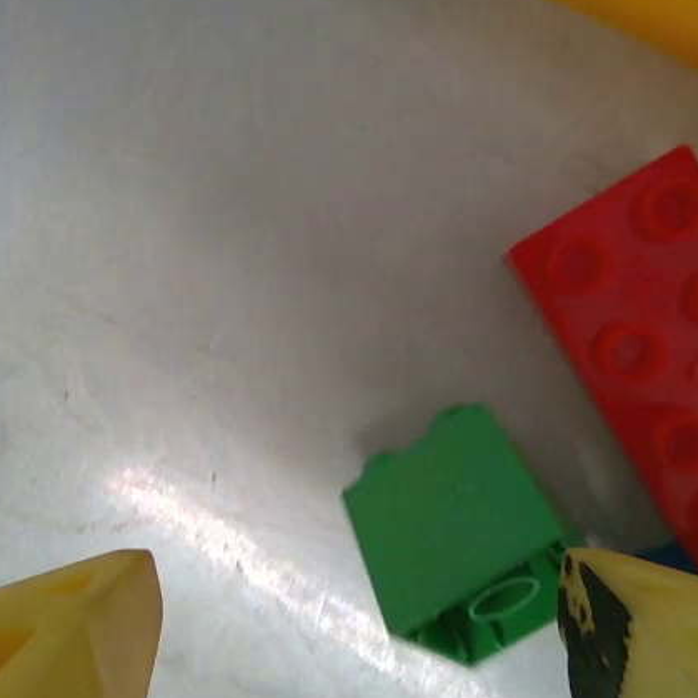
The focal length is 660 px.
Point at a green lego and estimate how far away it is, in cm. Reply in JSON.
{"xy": [462, 538], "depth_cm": 9.8}
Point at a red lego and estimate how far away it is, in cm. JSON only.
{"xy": [695, 360], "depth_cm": 10.2}
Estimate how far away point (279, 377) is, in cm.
13.3
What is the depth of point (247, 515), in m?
0.14
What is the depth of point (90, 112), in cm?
13.5
